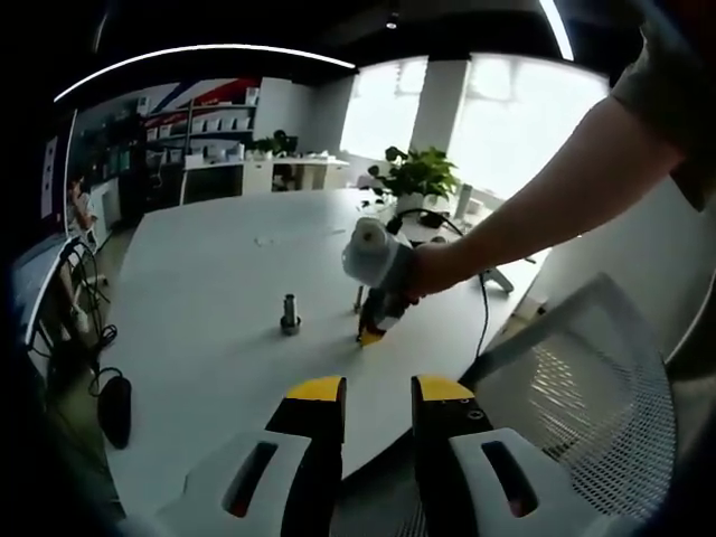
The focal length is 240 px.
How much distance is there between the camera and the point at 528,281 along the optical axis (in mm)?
740

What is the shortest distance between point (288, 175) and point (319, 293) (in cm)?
443.0

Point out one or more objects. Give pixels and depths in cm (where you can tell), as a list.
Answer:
- chair (582, 368)
- potted plant (420, 172): 98.6 cm
- black mouse (112, 408)
- stud (290, 313): 34.4 cm

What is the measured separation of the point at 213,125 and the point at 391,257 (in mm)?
5797

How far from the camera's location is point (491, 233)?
233 mm

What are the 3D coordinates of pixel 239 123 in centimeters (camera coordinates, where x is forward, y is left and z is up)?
(390.3, 304.8, 336.4)

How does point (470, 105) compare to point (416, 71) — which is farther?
point (416, 71)

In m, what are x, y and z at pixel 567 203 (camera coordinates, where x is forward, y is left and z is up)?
(0.170, -0.191, 0.070)

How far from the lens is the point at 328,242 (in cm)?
69.5

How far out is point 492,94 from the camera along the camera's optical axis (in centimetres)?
192.5

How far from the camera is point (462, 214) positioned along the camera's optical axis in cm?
126.1

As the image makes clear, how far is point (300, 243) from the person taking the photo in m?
0.65

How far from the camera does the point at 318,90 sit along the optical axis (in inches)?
175.64

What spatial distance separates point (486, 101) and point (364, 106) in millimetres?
2434

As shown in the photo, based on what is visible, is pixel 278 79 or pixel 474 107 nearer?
pixel 474 107

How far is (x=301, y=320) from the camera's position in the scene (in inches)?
15.43

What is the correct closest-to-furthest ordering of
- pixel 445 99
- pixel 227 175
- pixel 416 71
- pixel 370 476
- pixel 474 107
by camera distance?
pixel 370 476 < pixel 474 107 < pixel 445 99 < pixel 416 71 < pixel 227 175

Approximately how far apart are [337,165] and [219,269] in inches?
123.80
